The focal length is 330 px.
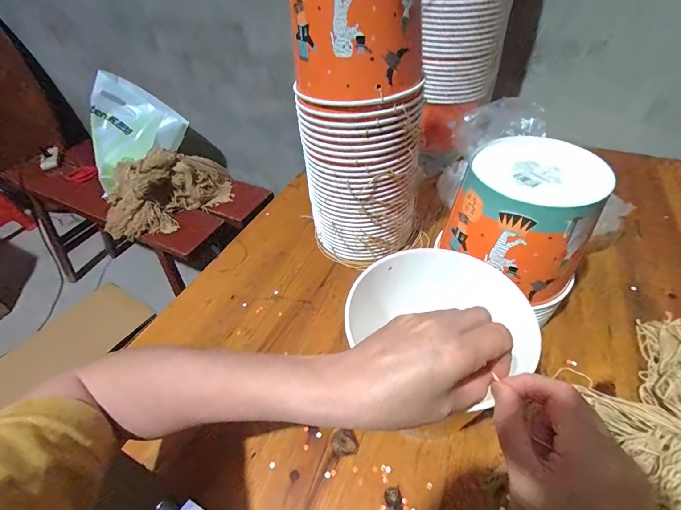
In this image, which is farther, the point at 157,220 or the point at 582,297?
the point at 157,220

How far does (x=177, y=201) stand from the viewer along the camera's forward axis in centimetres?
97.3

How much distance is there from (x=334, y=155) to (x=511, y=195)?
0.680 feet

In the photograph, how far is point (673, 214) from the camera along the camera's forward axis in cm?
54.9

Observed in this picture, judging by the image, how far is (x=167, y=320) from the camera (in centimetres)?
48.8

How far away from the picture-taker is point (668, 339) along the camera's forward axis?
378mm

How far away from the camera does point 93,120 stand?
1.081 meters

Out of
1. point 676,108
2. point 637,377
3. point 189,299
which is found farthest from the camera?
point 676,108

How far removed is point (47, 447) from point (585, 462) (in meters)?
0.317

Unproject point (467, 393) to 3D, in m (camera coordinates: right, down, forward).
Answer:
(0.087, 0.095, 0.222)

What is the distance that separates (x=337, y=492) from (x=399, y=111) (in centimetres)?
40.0

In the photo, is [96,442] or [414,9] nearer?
[96,442]

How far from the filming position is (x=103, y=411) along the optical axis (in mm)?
241

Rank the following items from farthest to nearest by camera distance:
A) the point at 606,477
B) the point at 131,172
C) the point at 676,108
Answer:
the point at 131,172
the point at 676,108
the point at 606,477

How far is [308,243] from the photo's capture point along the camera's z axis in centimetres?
56.9

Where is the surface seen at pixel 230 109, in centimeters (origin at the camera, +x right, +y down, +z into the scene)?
(-44.1, -58.3, 130.0)

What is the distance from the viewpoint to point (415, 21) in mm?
326

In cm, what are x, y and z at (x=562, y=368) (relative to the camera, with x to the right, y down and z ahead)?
(25.9, 13.2, 37.9)

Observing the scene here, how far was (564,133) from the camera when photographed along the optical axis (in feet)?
2.251

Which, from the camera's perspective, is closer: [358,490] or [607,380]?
[358,490]

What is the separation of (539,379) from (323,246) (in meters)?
0.389

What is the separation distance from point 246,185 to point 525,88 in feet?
2.617

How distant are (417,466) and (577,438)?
0.192 metres
